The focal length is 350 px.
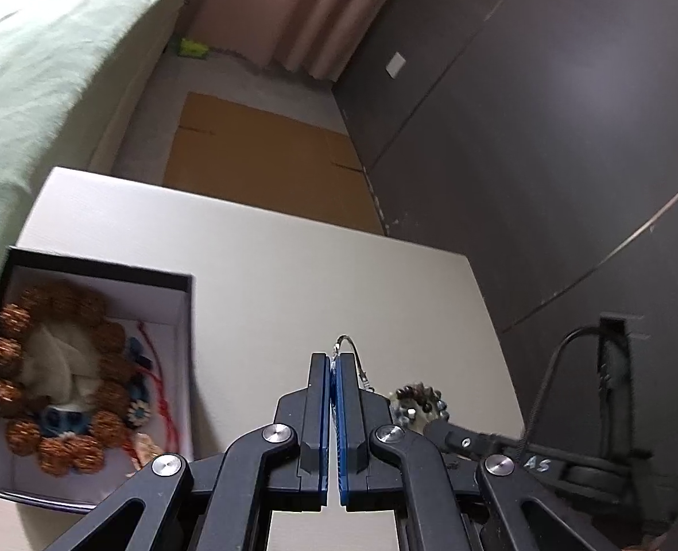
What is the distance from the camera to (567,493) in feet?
0.339

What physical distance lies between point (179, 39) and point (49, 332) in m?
1.543

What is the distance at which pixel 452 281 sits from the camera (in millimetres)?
360

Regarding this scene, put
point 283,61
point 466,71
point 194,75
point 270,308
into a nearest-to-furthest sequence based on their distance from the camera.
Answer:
point 270,308 → point 466,71 → point 194,75 → point 283,61

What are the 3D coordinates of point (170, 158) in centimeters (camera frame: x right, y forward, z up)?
(-45.8, 85.2, 31.9)

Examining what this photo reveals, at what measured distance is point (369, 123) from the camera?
49.25 inches

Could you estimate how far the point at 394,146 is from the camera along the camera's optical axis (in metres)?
1.106

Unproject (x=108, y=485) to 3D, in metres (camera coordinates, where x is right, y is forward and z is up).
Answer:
(-0.116, 0.127, -0.108)

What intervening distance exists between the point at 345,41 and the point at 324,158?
626mm

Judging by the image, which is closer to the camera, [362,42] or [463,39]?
[463,39]

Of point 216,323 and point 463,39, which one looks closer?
point 216,323

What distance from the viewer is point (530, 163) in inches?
26.10

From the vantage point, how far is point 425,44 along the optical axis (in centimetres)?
98.9

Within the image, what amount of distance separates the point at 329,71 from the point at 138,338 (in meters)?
1.580

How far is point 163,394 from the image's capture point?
0.174 m

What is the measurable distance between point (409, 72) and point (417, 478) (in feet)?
4.125

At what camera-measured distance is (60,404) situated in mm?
134
